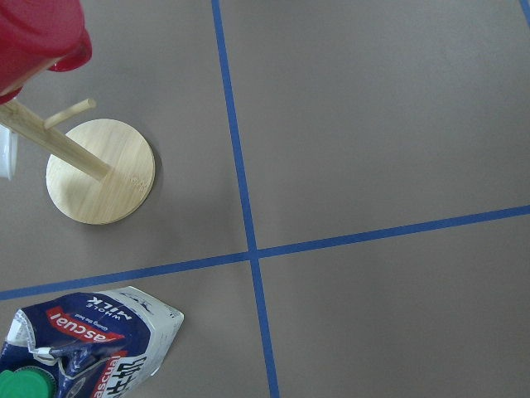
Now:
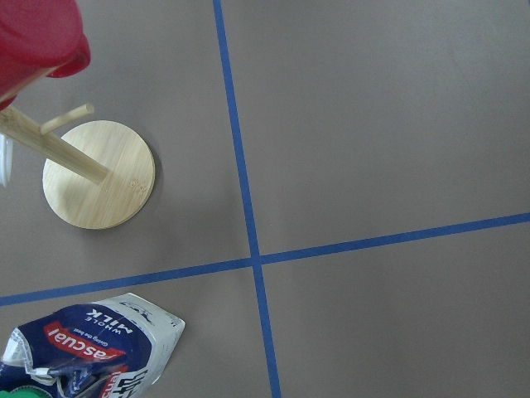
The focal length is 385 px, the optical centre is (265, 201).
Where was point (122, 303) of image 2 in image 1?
[123, 293]
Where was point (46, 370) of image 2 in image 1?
[48, 349]
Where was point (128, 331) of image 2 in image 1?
[128, 317]
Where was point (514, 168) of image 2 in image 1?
[506, 164]
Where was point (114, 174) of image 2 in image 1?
[115, 171]
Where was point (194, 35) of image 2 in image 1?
[193, 36]
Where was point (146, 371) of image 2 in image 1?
[145, 358]
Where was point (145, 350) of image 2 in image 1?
[144, 336]
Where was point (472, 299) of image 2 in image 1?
[466, 292]
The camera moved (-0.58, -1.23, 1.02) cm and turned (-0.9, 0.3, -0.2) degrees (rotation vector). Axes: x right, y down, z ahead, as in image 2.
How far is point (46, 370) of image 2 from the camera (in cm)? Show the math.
Same point in image 1: (48, 349)
Lens distortion: small
Corrected for the turn = (48, 349) rotated by (0.9, -0.3, 0.2) degrees = (46, 342)
Shift in y = 342 - 370 = -28 px
Pixels from centre = 342 - 201 = 141 px
Depth = (focal length * move down - pixels from centre * move ahead) / shift = (385 * (-1.23) - 141 * 1.02) / (-28) = (-473.55 - 143.82) / (-28) = -617.37 / (-28) = 22.0 cm
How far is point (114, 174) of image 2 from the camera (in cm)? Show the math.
Same point in image 1: (115, 171)
Lens distortion: small
Corrected for the turn = (115, 171) rotated by (0.9, -0.3, 0.2) degrees = (113, 164)
Shift in y = 164 - 174 = -10 px
Pixels from centre = 164 - 201 = -37 px
Depth = (focal length * move down - pixels from centre * move ahead) / shift = (385 * (-1.23) - (-37) * 1.02) / (-10) = (-473.55 - (-37.74)) / (-10) = -435.81 / (-10) = 43.6 cm
